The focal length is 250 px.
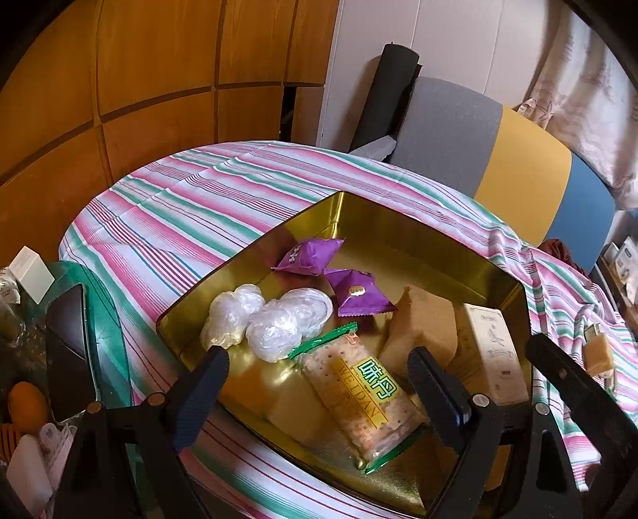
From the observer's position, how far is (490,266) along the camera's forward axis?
9.68 inches

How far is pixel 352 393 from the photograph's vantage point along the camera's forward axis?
149 millimetres

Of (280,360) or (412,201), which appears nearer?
(280,360)

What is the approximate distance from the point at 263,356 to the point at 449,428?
0.13m

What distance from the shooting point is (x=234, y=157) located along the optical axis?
47.5 cm

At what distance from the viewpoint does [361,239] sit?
0.32m

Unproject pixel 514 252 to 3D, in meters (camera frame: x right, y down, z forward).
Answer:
(0.370, -0.051, 0.347)

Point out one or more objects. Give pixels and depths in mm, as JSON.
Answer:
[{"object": "gold tin", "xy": [420, 228], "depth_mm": 279}, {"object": "tan block", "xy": [422, 323], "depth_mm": 164}, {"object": "cracker packet", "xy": [359, 387], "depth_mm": 152}]

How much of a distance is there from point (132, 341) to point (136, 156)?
53.9 centimetres

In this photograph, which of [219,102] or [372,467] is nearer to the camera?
[372,467]

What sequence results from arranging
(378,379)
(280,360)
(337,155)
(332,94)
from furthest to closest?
(332,94)
(337,155)
(280,360)
(378,379)

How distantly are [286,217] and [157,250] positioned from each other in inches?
7.01

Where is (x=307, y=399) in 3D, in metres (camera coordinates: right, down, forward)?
(-0.007, 0.090, 0.168)

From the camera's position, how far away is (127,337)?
0.581 ft

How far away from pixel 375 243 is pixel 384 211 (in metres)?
0.04

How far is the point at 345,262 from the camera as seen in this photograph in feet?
0.93

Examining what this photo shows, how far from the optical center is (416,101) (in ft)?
2.39

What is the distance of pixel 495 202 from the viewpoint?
0.74 m
